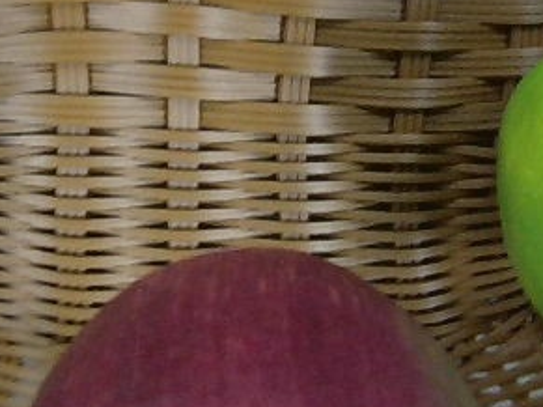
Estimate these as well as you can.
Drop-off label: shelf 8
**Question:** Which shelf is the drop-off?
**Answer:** Shelf 8

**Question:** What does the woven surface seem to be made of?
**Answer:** Wicker or a similar woven material

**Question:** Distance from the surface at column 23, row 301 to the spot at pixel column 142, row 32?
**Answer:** Estimated: 8.4 cm.

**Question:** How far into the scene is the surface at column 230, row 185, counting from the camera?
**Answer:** Estimated at 24.9 cm.

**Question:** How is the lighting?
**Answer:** The lighting is rather dim, with darker shadows toward the right side of the weave.

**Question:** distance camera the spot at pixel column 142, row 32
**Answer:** About 23.0 cm from the camera.

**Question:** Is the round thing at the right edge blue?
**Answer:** No, the round thing at the right edge is bright green.

